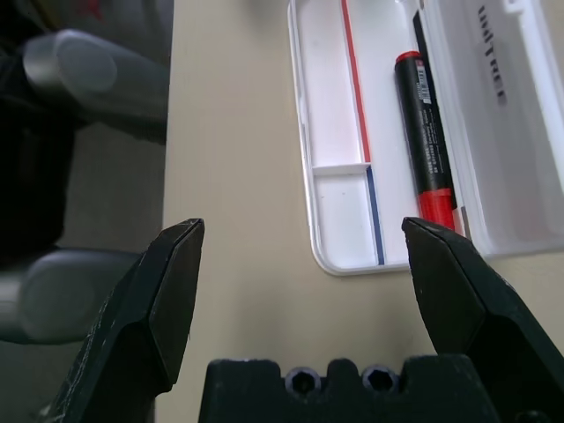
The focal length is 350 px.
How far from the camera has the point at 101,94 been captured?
370 mm

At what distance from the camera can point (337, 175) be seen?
8.44 inches

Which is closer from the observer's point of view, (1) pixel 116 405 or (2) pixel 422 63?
(1) pixel 116 405

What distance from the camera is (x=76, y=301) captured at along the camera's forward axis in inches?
12.83

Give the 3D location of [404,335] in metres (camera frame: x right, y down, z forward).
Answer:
(0.073, 0.071, 0.198)

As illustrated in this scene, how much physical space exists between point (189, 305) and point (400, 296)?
0.14 metres

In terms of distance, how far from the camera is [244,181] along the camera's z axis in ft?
0.71

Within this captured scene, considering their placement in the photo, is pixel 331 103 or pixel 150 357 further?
pixel 331 103

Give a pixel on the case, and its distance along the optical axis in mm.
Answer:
(338, 133), 221 mm

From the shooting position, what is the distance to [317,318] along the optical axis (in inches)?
7.82

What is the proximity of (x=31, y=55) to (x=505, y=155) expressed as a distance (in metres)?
0.42

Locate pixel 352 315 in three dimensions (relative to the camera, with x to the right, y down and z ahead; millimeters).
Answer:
(43, 60, 200)

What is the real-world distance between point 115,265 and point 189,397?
8.56 inches

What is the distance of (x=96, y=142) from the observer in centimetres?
101.9

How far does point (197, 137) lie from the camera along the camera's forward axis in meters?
0.22

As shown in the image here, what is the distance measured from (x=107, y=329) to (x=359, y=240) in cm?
15.7

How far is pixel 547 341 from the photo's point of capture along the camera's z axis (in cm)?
6.8

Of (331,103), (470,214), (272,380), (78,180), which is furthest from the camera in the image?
(78,180)
